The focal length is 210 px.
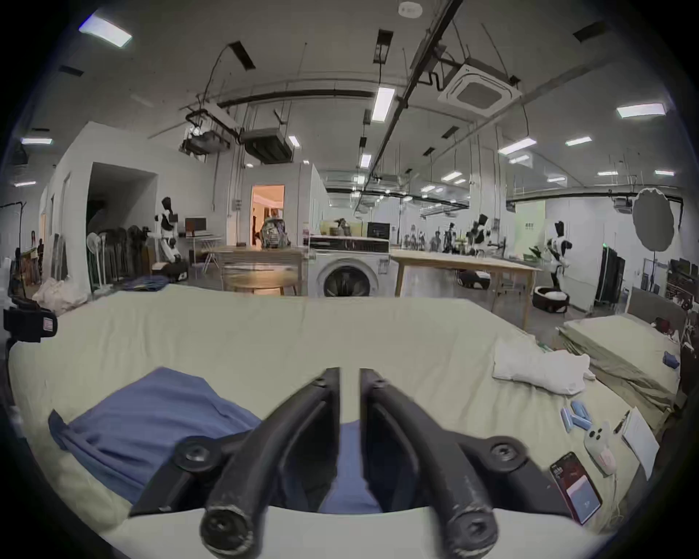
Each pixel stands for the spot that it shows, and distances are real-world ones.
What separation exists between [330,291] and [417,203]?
708.1 cm

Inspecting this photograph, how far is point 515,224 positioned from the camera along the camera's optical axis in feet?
13.211

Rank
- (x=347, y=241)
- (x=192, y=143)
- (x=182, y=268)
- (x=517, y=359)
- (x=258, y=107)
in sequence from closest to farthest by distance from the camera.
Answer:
(x=517, y=359) → (x=347, y=241) → (x=182, y=268) → (x=192, y=143) → (x=258, y=107)

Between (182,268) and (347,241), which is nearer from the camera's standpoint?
(347,241)

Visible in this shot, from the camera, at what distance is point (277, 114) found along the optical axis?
18.000 feet

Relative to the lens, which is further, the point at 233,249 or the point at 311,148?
the point at 311,148

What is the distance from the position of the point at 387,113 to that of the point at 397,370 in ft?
14.957

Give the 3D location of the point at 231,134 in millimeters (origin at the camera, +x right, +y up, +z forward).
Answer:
(-3289, 4036, 4227)

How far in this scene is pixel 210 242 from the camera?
4959mm

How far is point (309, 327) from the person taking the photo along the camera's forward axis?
0.657 meters

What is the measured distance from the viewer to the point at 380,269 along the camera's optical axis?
1500 mm

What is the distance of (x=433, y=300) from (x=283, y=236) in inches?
50.47

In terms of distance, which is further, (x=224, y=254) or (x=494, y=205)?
(x=494, y=205)

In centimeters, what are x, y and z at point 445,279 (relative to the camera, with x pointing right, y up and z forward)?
(241.9, -0.1, 488.5)

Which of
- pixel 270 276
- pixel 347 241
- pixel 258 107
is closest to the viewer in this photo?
pixel 347 241

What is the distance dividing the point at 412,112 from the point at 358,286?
22.376ft

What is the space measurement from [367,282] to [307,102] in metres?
6.753

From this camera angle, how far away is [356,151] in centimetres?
756.4

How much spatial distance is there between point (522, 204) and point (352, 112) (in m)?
6.000

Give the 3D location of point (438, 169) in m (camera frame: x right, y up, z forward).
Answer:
(3.648, 4.480, 7.184)

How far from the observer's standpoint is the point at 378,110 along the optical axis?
3158 mm

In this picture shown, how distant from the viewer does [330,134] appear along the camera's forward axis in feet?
23.349

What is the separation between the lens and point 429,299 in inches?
39.94
